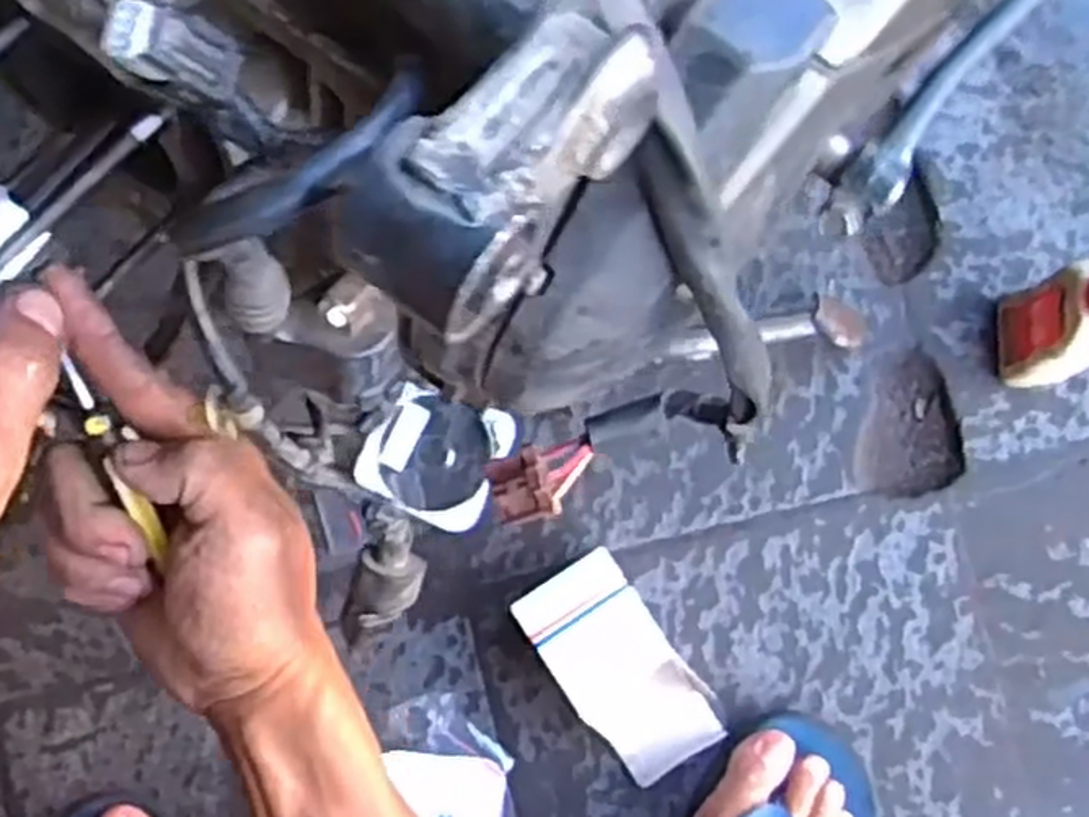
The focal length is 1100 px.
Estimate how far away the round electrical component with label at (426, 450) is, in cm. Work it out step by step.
Opposite edges: (365, 435), (492, 492)
Real size ≈ 8.4 cm
Size in the image = √((492 - 365)² + (492 - 435)²) = 139 px
Depth = focal length × real size / size in the image = 1100 × 8.4 / 139 = 66.5 cm
